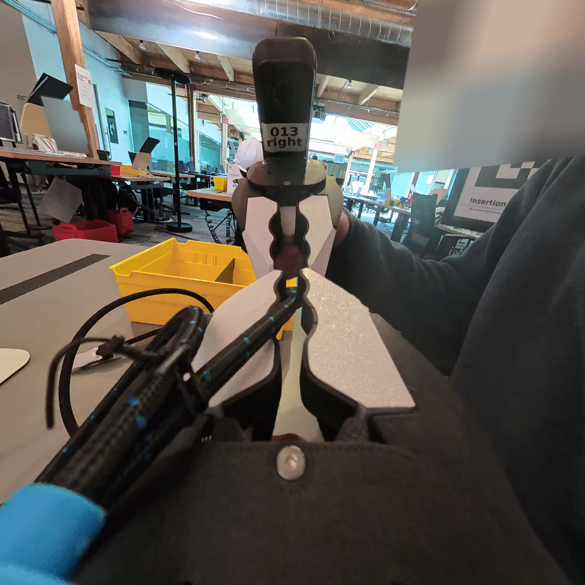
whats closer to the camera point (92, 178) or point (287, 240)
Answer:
point (287, 240)
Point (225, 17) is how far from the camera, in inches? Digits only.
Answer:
126.7
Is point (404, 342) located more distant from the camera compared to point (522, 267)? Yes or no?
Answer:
no
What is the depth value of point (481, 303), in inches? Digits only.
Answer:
10.8
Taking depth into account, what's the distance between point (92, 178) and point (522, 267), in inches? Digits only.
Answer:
142.4
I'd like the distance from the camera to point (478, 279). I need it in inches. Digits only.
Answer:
13.0
